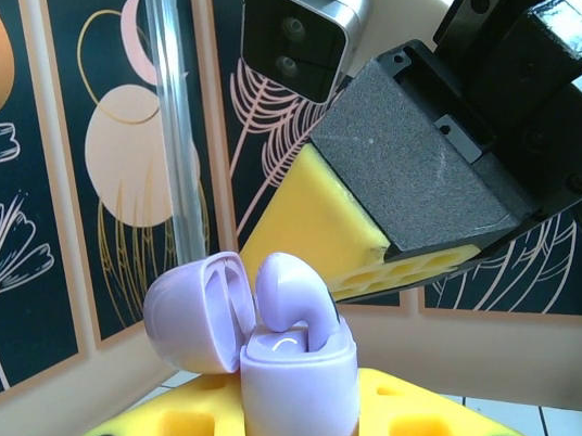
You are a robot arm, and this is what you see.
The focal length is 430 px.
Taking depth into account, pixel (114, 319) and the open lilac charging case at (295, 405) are 71.8 cm apart.
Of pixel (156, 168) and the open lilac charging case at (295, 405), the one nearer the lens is the open lilac charging case at (295, 405).
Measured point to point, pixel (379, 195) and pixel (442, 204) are 1.6 cm apart.
